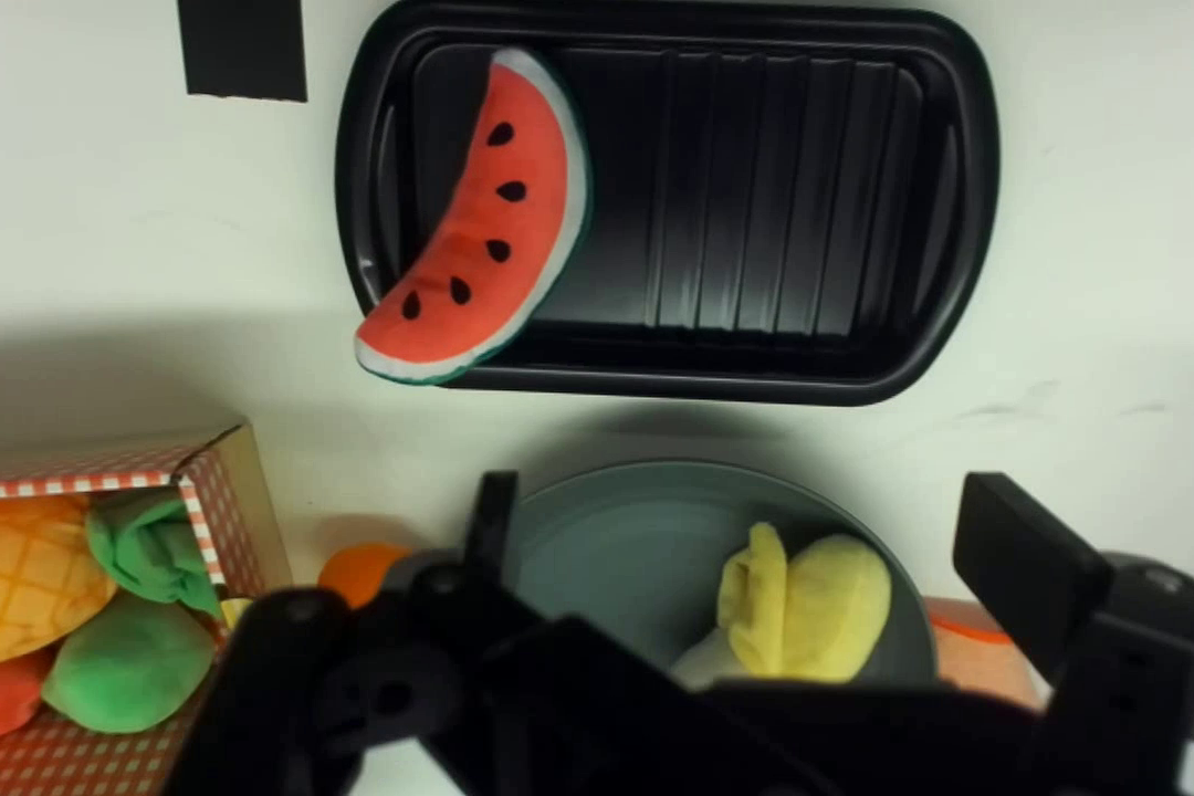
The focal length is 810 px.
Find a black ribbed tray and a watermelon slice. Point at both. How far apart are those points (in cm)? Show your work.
Black ribbed tray: pixel (771, 274), depth ≈ 34.9 cm
Watermelon slice: pixel (470, 291), depth ≈ 30.2 cm
Offset in the image plane ≈ 12.4 cm
Depth offset = 34.9 - 30.2 = 4.7 cm
Distance = √(offset in the image plane² + depth offset²) = √(12.4² + 4.7²) = 13.3 cm
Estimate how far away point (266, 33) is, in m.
0.33
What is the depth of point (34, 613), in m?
0.35
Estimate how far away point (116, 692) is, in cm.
37.3
